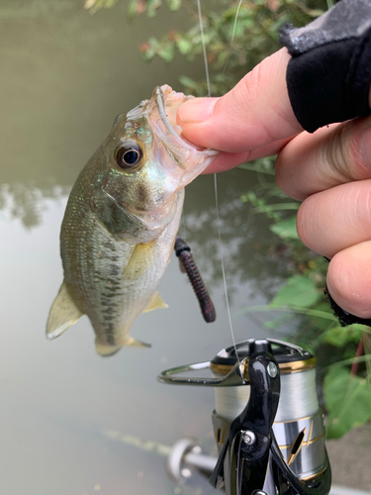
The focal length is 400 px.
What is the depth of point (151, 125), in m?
0.153
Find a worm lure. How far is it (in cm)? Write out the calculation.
Pixel: (195, 279)
Opposite edges: (177, 236), (213, 321)
Size in pixels = sqrt((213 - 177)^2 + (321 - 236)^2) = 92 px
True size: about 4.3 cm
Depth = focal length * true size / size in pixels = 400 * 4.3 / 92 = 18.7 cm
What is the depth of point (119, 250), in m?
0.178
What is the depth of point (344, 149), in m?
0.143
